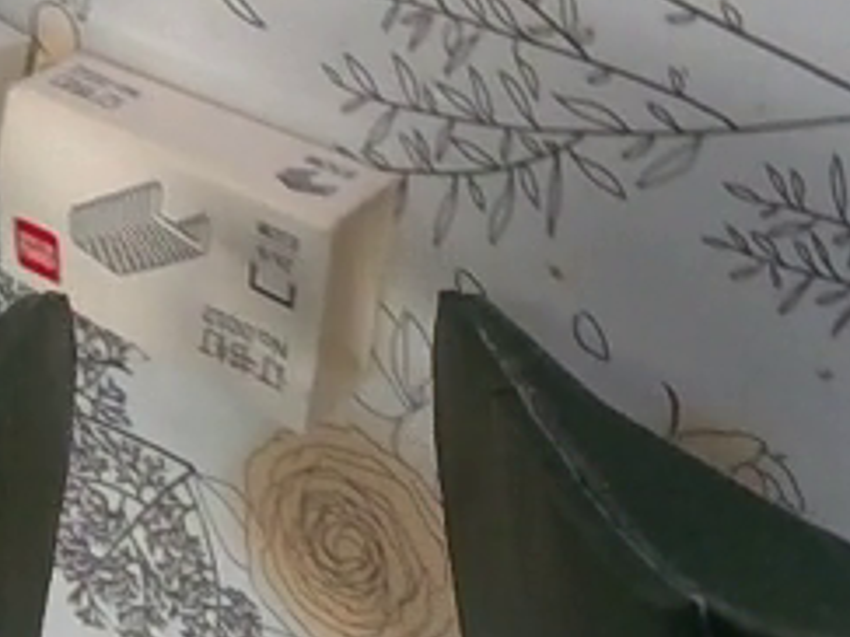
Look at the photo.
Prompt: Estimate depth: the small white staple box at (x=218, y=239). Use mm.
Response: 171 millimeters from the camera.

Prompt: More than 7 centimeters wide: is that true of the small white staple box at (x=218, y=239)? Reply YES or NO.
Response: NO

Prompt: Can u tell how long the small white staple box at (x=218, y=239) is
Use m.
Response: That's around 0.056 meters.

